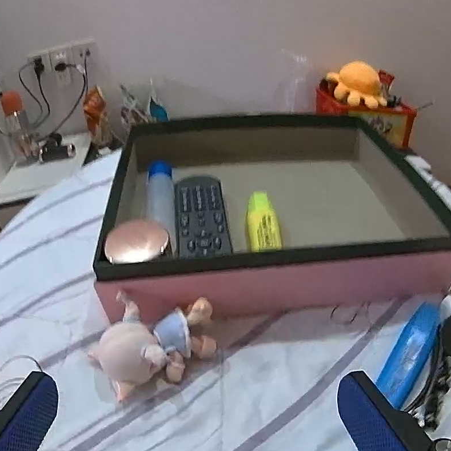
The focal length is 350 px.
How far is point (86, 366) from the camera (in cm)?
22.3
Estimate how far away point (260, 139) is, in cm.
38.2
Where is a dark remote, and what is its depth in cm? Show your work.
Pixel: (203, 215)
Edges: (175, 218), (227, 216)
Size in pixels = √((227 - 175)² + (218 - 216)²) = 52 px
Real size ≈ 4.5 cm
Distance from the camera = focal length · real size / size in pixels = 350 · 4.5 / 52 = 30.3 cm
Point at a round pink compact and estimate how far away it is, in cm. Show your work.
Pixel: (137, 240)
Edges: (104, 244), (169, 237)
Size in pixels = √((169 - 104)² + (244 - 237)²) = 65 px
Real size ≈ 4.4 cm
Distance from the camera = focal length · real size / size in pixels = 350 · 4.4 / 65 = 23.7 cm
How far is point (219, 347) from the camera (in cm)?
23.1
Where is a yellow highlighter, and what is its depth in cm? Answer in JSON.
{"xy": [264, 221], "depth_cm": 28.8}
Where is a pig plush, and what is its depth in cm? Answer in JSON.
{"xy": [145, 349], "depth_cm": 19.7}
